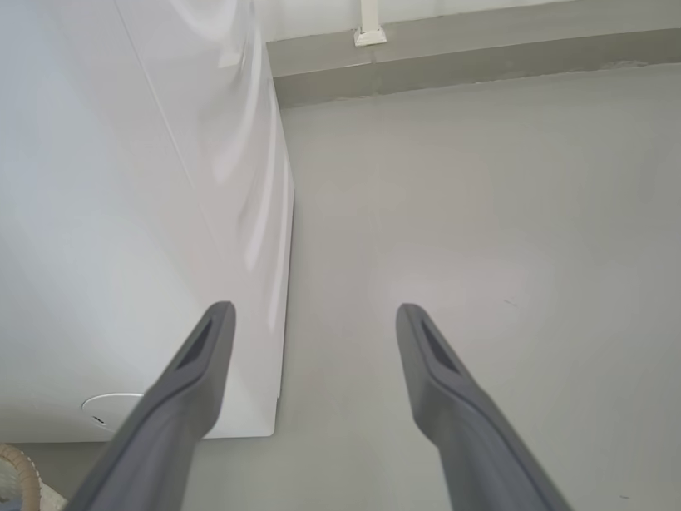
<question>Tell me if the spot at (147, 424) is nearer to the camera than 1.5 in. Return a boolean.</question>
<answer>false</answer>
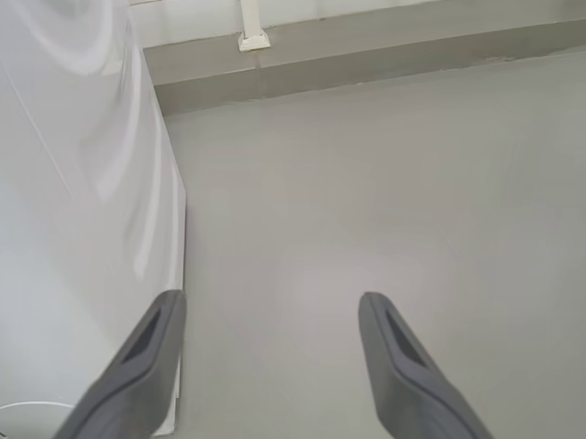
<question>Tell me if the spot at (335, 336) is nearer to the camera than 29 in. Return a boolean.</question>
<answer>true</answer>
